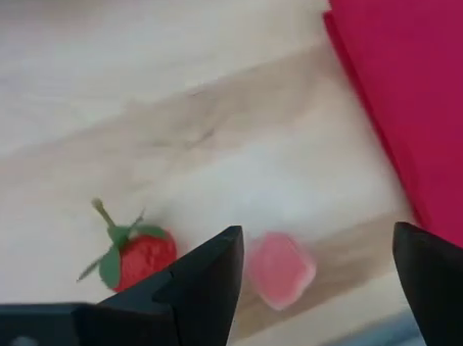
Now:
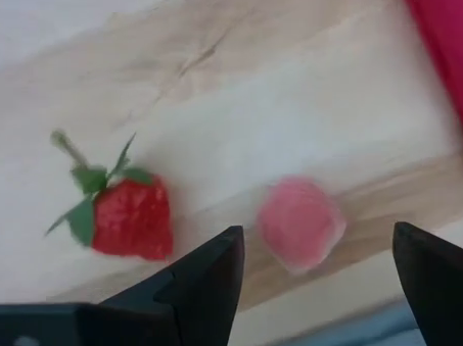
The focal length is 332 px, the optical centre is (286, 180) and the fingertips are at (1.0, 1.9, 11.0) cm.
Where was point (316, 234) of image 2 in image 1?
[292, 277]
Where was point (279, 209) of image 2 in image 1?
[263, 258]
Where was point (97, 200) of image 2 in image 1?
[122, 251]
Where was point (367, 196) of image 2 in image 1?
[332, 246]
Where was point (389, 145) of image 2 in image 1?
[348, 204]
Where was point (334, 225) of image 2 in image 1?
[307, 269]
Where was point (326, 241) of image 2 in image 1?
[301, 283]
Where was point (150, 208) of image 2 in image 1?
[163, 258]
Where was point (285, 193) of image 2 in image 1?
[267, 244]
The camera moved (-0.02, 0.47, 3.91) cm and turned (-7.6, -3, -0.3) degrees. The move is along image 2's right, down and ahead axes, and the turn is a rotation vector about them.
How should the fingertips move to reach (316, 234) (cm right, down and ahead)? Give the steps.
Match in image 1: (292, 277)
Lens distortion: small
With the camera's turn undone = (292, 277) rotated by (7.6, 3, 0.3) degrees = (309, 231)
Disparity in x = 309 - 316 = -7 px, too small to triangulate
Estimated depth ~ 12.6 cm
Right of the camera = (x - centre x) * depth / focal length = (316 - 286) * 12.6 / 332 = 1.1 cm
Down from the camera = (y - centre y) * depth / focal length = (234 - 180) * 12.6 / 332 = 2.0 cm
Offset = (right, down, depth) - fingertips = (1.1, 2.0, 12.6) - (1.0, 1.9, 11.0) = (0.1, 0.1, 1.6) cm
Between the fingers? no
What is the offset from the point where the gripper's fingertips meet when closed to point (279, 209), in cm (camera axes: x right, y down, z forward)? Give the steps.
Match in image 1: (263, 258)
Lens distortion: small
With the camera's turn undone = (263, 258) rotated by (7.6, 3, 0.3) degrees = (280, 212)
Disparity in y = 212 - 209 = 3 px, too small to triangulate
Estimated depth ~ 13.0 cm
Right of the camera = (x - centre x) * depth / focal length = (279 - 286) * 13.0 / 332 = -0.3 cm
Down from the camera = (y - centre y) * depth / focal length = (209 - 180) * 13.0 / 332 = 1.1 cm
Offset = (right, down, depth) - fingertips = (-0.3, 1.1, 13.0) - (1.0, 1.9, 11.0) = (-1.3, -0.8, 2.0) cm
Between the fingers? no
